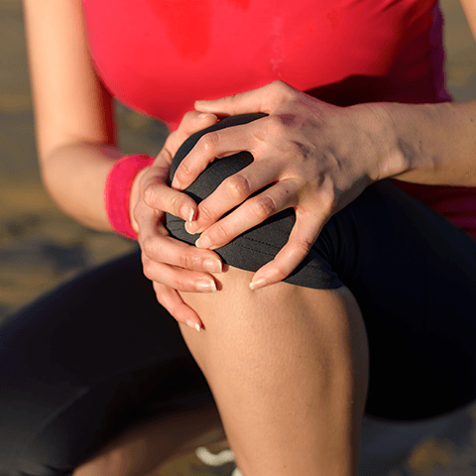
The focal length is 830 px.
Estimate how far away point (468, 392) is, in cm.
71.8
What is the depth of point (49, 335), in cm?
74.0
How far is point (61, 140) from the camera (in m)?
0.888
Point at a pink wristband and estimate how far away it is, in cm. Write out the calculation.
Pixel: (123, 191)
Edges: (116, 231), (129, 156)
Size in the image = sqrt((129 - 116)^2 + (231 - 156)^2) = 76 px
Actual size: about 7.0 cm
Distance = focal length * actual size / size in the image = 830 * 7.0 / 76 = 76.4 cm
